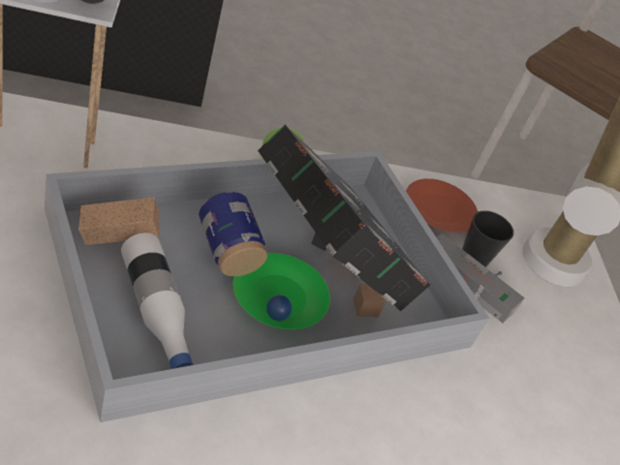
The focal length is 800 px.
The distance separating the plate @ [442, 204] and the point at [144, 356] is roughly 0.68 metres.
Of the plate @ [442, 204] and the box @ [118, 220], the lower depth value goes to the box.
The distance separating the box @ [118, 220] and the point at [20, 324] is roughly 0.21 metres.
